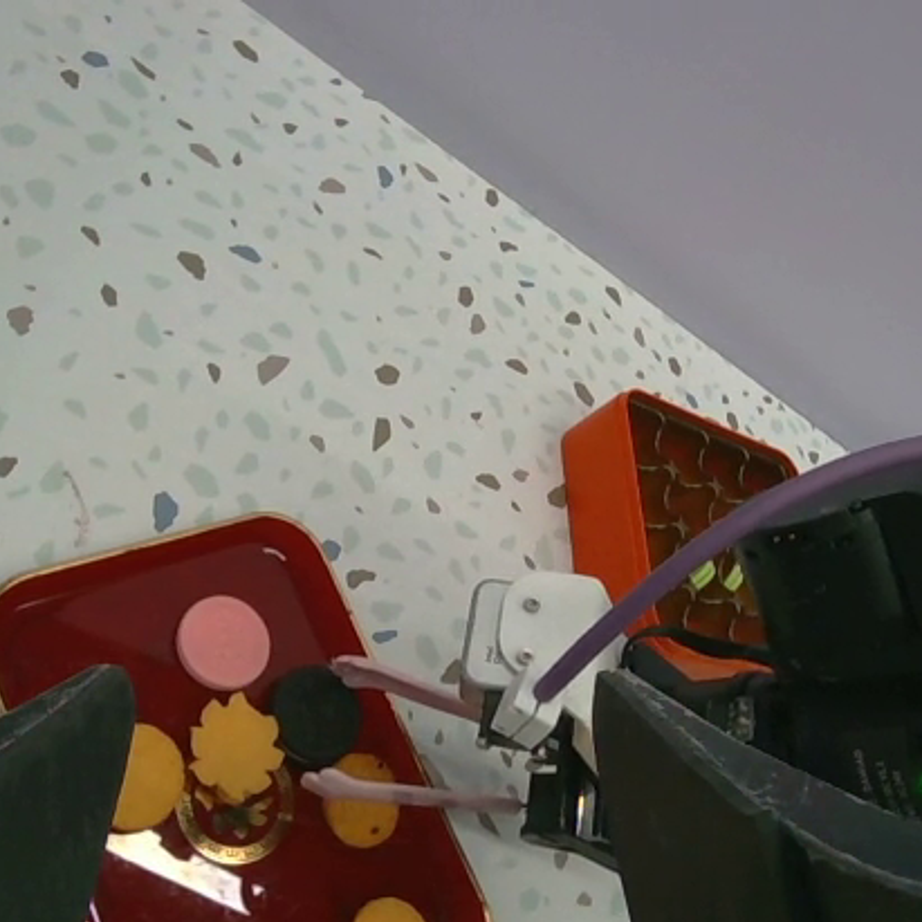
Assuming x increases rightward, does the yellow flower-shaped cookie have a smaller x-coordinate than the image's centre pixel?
yes

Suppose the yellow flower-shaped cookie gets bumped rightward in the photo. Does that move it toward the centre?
yes

